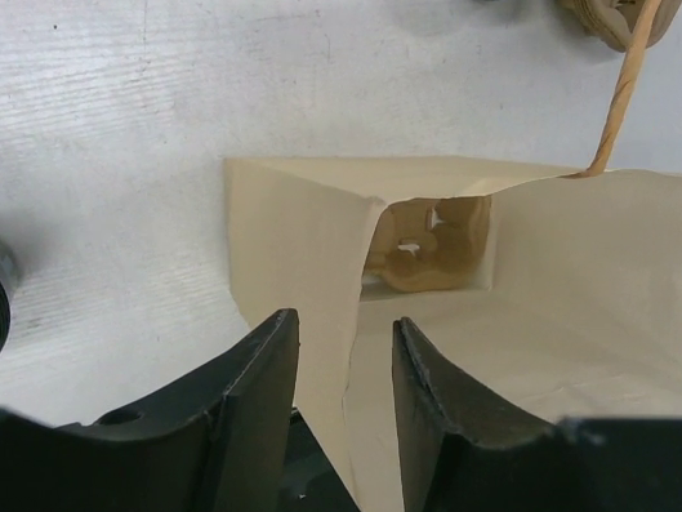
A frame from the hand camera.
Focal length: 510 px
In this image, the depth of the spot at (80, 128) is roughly 34.7cm.
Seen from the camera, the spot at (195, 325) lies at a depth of 40.4cm.
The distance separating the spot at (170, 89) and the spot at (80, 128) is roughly 6.5cm.
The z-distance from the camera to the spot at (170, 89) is 36.1cm.
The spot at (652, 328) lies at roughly 29.2cm from the camera.
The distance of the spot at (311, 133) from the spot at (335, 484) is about 32.9cm.
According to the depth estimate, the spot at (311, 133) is 40.4cm from the camera.
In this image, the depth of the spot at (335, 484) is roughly 48.7cm.
